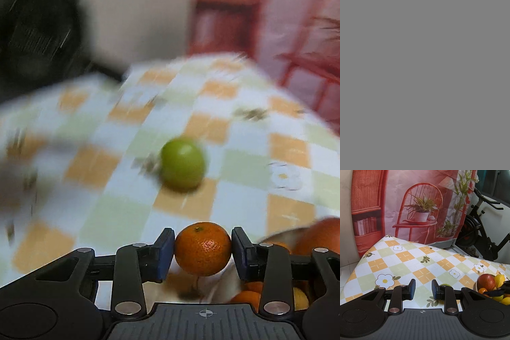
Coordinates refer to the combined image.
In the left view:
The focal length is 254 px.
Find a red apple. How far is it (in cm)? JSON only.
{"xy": [330, 239], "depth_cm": 15.9}
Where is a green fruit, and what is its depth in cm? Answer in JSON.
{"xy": [183, 164], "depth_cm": 22.9}
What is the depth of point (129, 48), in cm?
106.6
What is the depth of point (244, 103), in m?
0.372
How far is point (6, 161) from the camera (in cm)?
25.0
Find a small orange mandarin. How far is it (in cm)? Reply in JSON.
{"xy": [203, 254], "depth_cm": 12.3}
